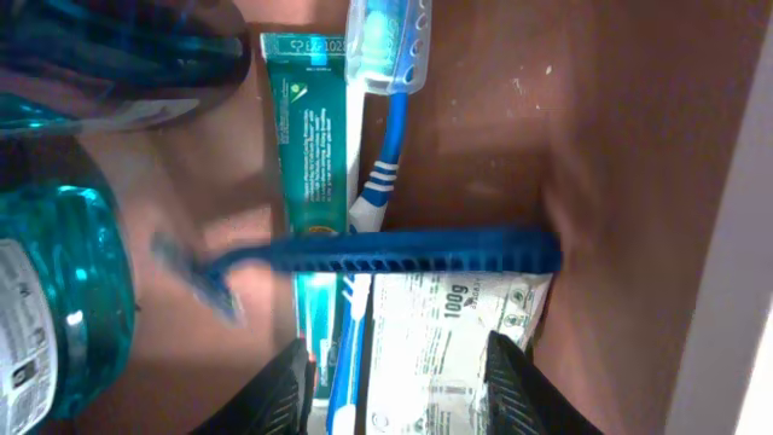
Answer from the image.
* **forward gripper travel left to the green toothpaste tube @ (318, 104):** 61 millimetres.
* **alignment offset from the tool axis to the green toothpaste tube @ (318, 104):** Left 22 millimetres, up 51 millimetres.
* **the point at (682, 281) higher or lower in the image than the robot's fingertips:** Higher.
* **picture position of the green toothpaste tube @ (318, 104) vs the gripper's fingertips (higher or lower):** Higher.
